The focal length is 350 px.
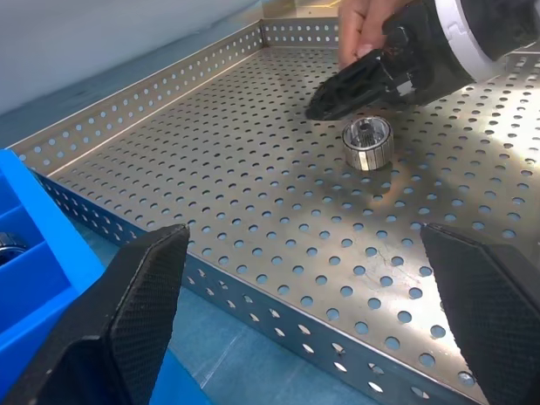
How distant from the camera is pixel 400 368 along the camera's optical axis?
11.8 centimetres

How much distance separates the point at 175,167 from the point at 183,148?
0.106 feet

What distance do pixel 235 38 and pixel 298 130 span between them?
0.868 feet

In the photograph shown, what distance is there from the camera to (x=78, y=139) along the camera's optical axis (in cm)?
36.2

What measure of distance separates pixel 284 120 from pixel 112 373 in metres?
0.310

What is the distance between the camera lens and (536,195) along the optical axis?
0.207 m

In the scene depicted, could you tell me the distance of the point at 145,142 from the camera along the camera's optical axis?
1.206 feet

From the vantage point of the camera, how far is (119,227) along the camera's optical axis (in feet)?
0.715

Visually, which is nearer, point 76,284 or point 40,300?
point 76,284

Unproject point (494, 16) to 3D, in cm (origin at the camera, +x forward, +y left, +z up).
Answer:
(17.1, -11.3, 9.4)

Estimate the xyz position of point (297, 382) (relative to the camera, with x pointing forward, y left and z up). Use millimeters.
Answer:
(150, -12, -80)

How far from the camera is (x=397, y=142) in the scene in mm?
278

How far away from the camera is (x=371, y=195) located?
0.234 metres

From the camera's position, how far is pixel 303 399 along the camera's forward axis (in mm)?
144

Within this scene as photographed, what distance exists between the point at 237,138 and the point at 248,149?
30mm

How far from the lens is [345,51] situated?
0.870ft

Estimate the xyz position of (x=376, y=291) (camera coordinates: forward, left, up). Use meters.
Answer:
(0.176, -0.055, -0.046)

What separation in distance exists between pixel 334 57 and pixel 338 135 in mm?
210

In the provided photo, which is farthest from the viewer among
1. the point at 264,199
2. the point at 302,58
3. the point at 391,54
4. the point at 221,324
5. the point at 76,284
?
the point at 302,58

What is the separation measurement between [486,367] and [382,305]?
97mm

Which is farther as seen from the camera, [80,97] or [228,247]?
[80,97]

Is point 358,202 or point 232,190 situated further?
point 232,190

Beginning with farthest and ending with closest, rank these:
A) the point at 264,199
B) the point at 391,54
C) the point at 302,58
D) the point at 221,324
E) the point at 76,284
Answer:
the point at 302,58 > the point at 264,199 > the point at 391,54 > the point at 221,324 > the point at 76,284
